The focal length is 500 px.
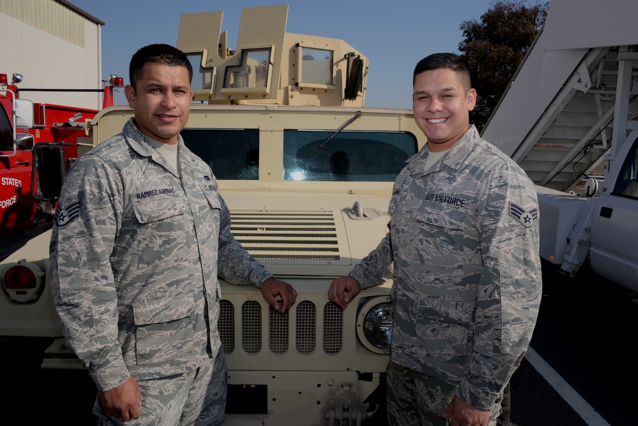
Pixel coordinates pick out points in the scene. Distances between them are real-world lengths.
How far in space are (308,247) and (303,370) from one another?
62cm

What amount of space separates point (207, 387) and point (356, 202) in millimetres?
1469

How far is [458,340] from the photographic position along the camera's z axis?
6.03 feet

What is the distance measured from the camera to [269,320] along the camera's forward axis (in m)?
2.17

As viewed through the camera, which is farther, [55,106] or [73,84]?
[73,84]

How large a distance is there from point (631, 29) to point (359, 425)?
16.5 ft

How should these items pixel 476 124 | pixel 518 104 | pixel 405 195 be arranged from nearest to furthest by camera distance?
pixel 405 195
pixel 518 104
pixel 476 124

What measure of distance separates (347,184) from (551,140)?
4.59 meters

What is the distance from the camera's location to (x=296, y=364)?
85.7 inches

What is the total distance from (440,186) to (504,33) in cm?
1420

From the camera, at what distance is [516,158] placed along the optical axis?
7.16 m

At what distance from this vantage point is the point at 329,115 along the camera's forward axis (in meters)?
3.65

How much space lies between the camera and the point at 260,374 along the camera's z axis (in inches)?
85.6

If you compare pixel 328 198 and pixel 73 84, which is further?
pixel 73 84

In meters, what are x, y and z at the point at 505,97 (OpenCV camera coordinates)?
(2.73, -1.70, 7.35)

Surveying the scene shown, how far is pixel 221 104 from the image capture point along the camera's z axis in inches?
189

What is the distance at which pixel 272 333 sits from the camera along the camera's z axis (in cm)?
221

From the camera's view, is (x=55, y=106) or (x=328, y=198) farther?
(x=55, y=106)

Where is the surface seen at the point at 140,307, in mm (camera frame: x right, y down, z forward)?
(-626, 330, 1759)

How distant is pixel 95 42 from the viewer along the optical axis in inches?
872

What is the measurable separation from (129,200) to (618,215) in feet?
14.2

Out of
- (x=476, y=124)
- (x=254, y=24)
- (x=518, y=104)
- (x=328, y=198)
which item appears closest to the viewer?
(x=328, y=198)

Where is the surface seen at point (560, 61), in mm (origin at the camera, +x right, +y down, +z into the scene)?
(2979, -1866, 6176)
